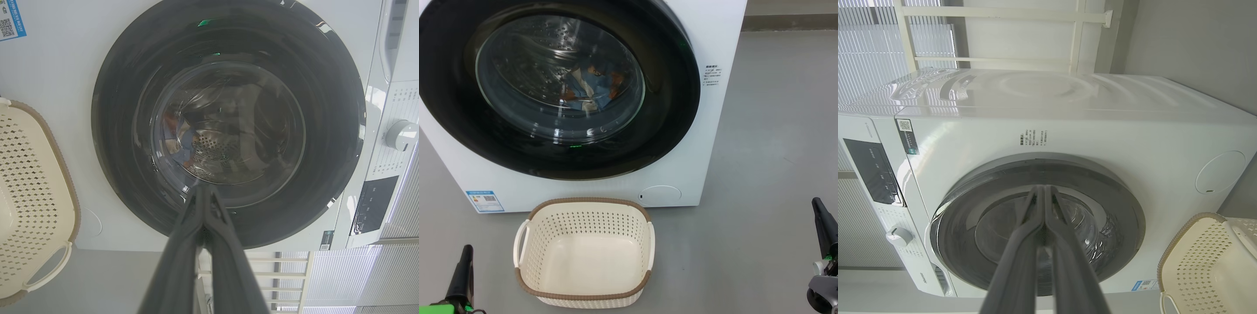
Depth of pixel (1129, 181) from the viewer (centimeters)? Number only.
43.8
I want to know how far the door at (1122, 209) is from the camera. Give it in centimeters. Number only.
40.9
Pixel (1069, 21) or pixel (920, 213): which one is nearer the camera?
pixel (920, 213)
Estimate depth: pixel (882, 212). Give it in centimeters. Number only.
44.0
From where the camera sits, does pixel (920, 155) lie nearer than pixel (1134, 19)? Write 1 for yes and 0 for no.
1
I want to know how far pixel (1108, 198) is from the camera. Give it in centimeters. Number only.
39.6
